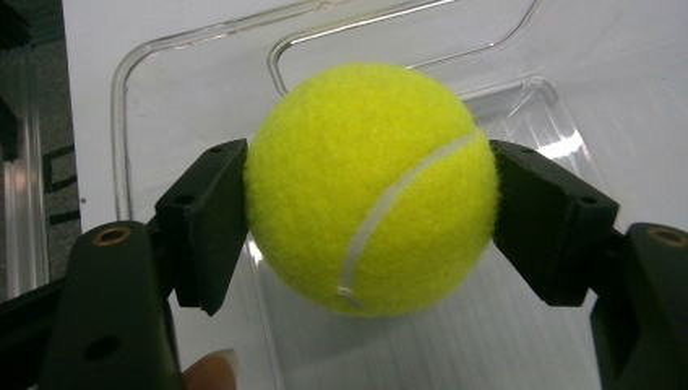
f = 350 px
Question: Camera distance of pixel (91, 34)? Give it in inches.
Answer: 7 inches

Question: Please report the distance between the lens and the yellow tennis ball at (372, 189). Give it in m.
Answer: 0.06 metres

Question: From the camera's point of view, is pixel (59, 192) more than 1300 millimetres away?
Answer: no

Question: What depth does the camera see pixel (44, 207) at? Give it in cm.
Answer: 92 centimetres

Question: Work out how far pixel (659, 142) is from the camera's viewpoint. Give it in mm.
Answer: 150 millimetres

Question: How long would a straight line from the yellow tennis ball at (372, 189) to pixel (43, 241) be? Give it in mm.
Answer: 1147 millimetres

